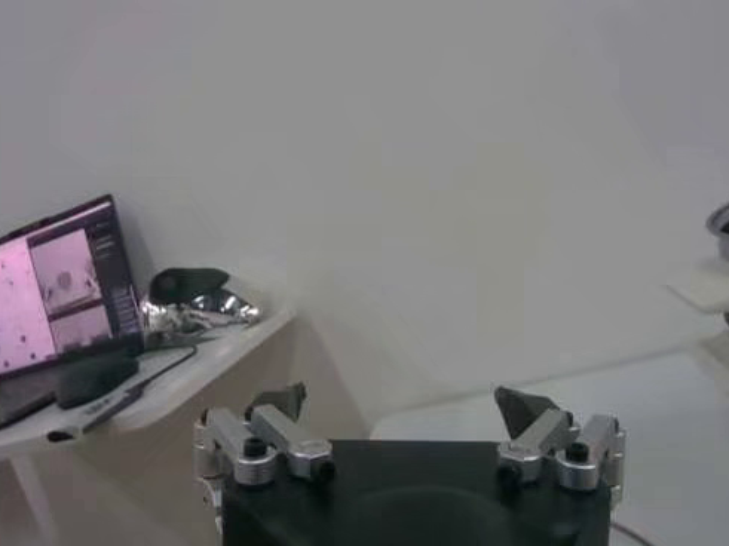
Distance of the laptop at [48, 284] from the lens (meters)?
around 0.879 m
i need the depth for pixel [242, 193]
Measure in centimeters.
around 78.2 cm
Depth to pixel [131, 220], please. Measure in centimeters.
around 85.0 cm
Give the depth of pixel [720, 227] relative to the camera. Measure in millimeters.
around 368 mm
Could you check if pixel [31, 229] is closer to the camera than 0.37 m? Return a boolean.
false
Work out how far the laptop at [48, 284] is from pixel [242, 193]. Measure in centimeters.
around 40.6 cm
